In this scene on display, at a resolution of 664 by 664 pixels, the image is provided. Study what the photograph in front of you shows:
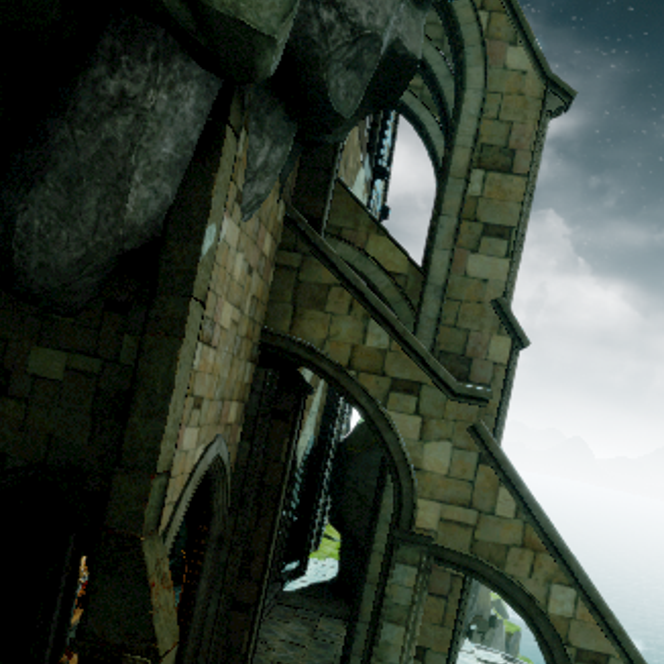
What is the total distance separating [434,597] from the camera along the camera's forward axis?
51.7 ft

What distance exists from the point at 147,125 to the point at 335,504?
1695 cm

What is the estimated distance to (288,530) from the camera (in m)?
21.0

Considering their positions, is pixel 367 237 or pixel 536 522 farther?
pixel 367 237

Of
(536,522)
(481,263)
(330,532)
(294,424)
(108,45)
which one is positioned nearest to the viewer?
(108,45)

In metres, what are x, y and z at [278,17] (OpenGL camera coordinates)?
(-0.66, 3.70, -8.25)

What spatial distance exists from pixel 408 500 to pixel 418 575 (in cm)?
140

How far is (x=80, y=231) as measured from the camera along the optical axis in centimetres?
838

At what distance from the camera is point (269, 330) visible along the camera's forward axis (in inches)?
502

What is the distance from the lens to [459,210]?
17.0 metres

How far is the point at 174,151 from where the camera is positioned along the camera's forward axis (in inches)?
347

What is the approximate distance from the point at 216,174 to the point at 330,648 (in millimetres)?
14035

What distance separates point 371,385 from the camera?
1246cm

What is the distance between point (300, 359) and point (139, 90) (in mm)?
5928

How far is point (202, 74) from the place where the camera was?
29.1 feet

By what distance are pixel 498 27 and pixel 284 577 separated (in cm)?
1724

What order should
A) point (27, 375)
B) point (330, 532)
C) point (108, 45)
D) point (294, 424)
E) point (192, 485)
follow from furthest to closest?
1. point (330, 532)
2. point (294, 424)
3. point (192, 485)
4. point (27, 375)
5. point (108, 45)

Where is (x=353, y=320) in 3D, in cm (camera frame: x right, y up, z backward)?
(40, 15, -1267)

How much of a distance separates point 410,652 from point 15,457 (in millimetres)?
7851

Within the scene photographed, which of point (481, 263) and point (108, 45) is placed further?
point (481, 263)

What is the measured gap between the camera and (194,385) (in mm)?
9357

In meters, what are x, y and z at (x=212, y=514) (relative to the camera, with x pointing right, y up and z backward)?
(-2.28, -3.53, -12.08)

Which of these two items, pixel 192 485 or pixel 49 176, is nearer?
pixel 49 176
